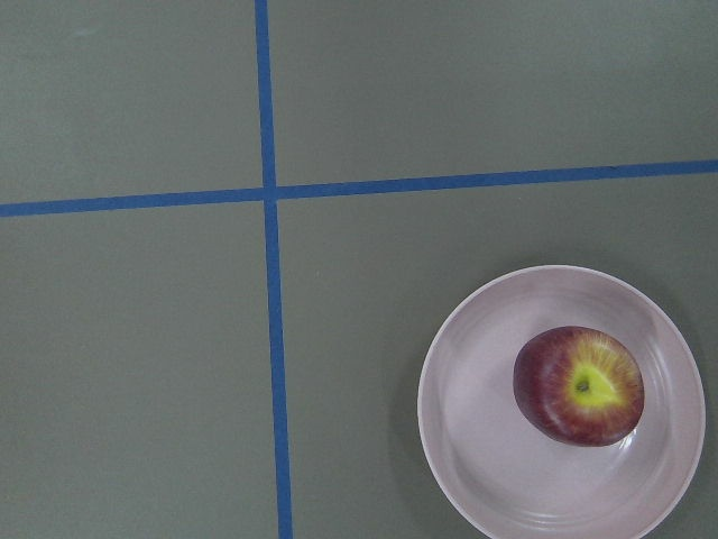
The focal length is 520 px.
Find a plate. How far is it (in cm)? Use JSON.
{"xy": [519, 483], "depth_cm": 37.7}
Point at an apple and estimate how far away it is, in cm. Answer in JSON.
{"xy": [577, 378], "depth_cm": 32.0}
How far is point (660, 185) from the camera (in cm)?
40.6
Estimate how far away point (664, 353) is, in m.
0.375
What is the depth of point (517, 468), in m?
0.379
